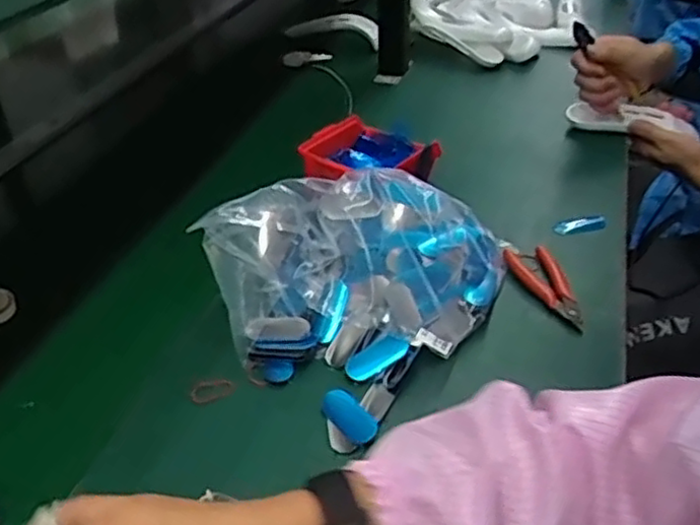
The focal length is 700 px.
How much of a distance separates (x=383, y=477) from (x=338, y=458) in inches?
6.14

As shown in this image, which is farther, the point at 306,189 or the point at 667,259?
the point at 667,259

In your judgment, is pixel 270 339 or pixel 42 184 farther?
pixel 42 184

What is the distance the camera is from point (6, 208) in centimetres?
166.9

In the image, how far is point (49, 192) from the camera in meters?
1.714

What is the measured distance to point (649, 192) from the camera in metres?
1.155

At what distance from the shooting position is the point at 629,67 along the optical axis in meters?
0.917

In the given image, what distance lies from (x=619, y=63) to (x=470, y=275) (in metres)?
0.435

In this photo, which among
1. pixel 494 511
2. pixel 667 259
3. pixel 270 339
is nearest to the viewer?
pixel 494 511

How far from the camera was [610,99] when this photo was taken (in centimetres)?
92.4

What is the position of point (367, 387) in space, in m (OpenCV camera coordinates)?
(0.015, 0.107, 0.598)

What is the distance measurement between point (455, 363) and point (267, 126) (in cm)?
109.2

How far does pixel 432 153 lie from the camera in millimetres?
815

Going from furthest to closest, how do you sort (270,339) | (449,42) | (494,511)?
(449,42)
(270,339)
(494,511)

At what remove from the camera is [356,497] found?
0.381m

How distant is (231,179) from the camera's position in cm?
174.9

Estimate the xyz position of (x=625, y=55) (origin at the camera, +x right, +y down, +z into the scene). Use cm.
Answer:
(35.3, -26.5, 90.4)

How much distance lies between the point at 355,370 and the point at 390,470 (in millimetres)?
227

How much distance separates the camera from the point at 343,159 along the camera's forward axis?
84.4 cm

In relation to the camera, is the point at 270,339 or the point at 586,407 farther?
the point at 270,339

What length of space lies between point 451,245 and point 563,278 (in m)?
0.122

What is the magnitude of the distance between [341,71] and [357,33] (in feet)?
0.371

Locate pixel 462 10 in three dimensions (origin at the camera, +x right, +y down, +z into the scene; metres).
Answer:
(0.191, -0.429, 1.204)
